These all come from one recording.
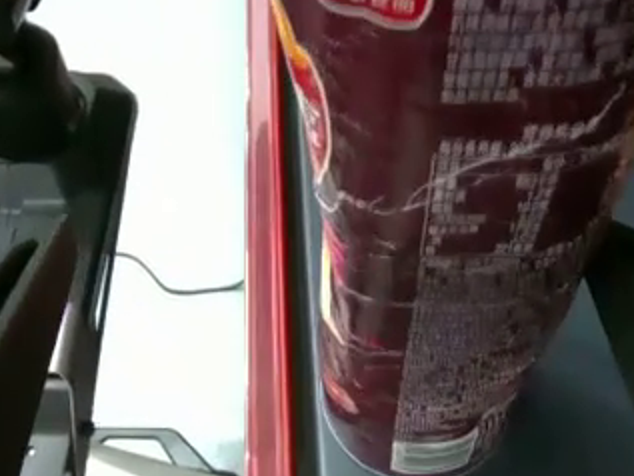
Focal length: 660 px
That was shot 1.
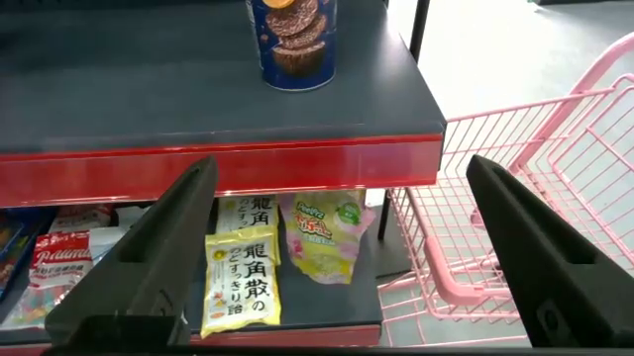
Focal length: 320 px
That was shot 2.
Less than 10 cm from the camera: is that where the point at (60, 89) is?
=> no
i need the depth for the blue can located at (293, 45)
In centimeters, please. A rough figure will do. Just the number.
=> 26
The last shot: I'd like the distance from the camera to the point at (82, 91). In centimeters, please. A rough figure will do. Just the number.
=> 30
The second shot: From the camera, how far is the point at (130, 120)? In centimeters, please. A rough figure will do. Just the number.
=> 26
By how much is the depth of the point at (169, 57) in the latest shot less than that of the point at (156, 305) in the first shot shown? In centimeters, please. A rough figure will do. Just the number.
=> 104
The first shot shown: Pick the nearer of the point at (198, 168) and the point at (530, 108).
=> point at (530, 108)
